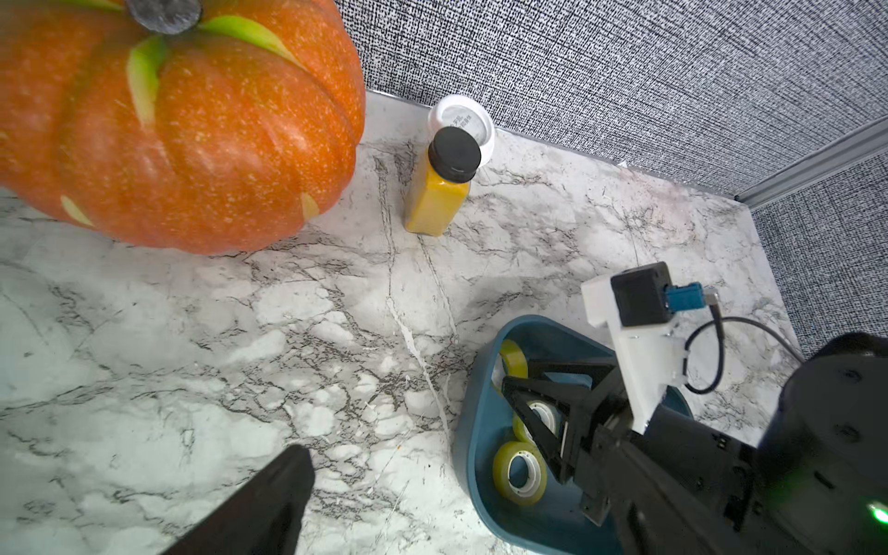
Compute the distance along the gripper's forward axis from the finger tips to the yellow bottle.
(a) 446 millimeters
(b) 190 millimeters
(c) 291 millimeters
b

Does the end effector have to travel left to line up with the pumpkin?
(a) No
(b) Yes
b

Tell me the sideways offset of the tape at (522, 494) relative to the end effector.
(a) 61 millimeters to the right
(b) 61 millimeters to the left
a

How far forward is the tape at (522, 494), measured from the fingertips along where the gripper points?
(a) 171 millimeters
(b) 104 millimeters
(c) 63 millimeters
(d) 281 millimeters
b

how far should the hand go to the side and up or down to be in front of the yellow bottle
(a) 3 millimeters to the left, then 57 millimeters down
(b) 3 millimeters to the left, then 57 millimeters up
b

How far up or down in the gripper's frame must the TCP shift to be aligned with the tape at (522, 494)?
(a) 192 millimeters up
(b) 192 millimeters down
b

